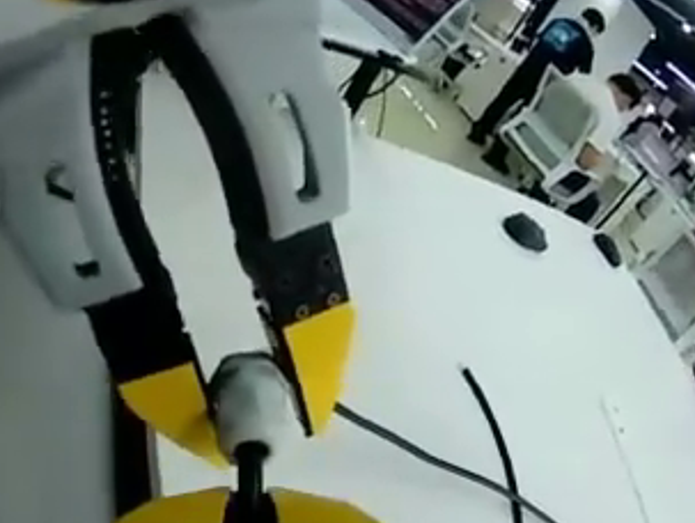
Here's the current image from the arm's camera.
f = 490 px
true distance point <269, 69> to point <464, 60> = 477.5 centimeters
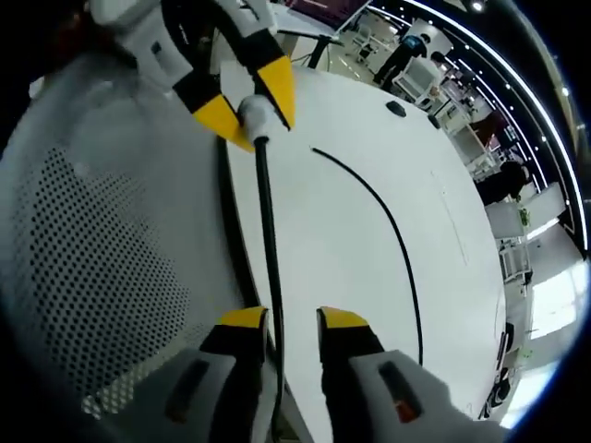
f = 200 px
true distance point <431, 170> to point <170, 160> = 68.6 centimeters
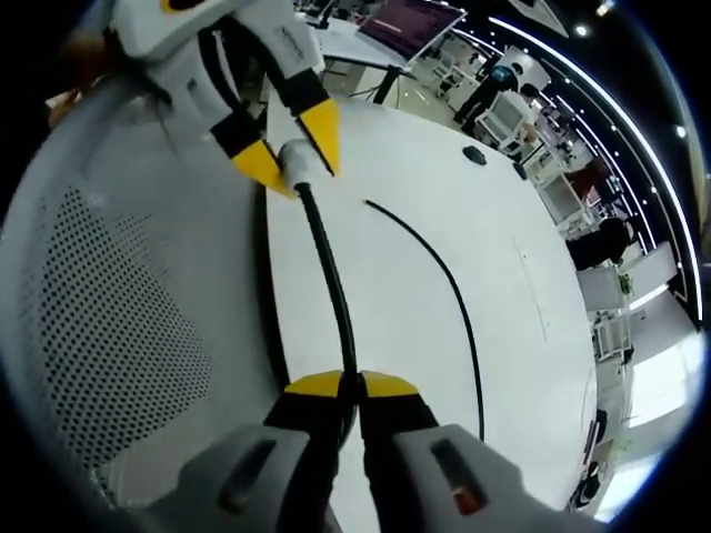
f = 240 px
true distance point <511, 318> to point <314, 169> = 45.1 centimeters
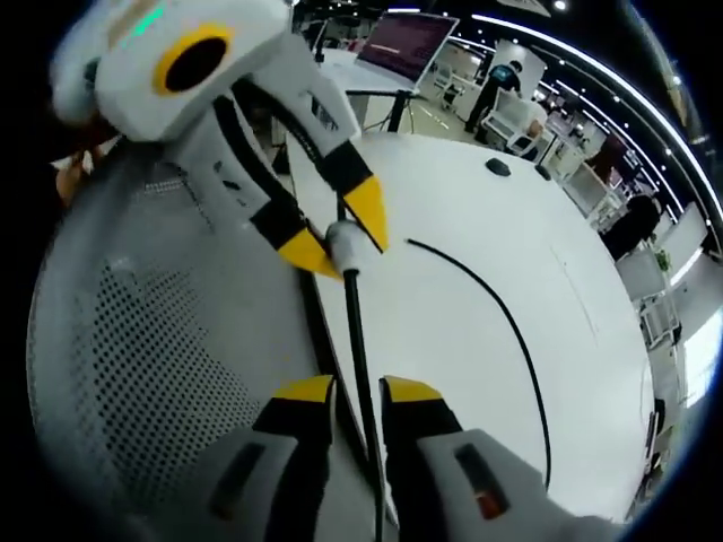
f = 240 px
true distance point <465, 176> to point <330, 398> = 59.7 centimeters
